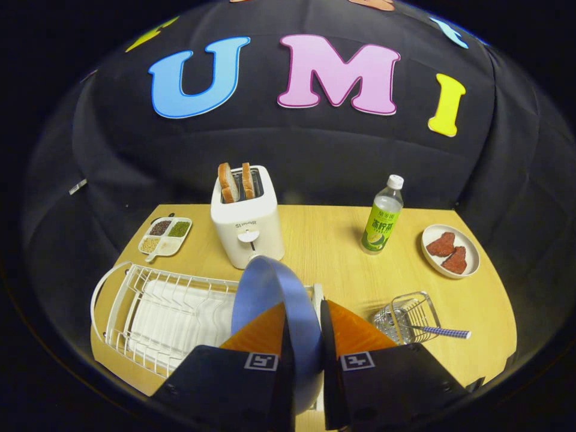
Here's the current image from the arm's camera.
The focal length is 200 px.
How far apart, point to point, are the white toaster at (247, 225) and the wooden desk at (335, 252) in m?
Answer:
Somewhere around 0.227 metres.
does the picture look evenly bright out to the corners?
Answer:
no, the corners go dark
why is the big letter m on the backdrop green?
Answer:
the letter m is actually pink, not green.
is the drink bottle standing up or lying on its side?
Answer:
standing upright
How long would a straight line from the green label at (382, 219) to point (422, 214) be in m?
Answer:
Estimated: 0.316 metres.
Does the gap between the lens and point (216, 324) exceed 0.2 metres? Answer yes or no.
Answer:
Yes.
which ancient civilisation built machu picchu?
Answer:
the inca built machu picchu in the 15th century.
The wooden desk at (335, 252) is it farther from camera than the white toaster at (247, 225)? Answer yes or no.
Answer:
Yes.
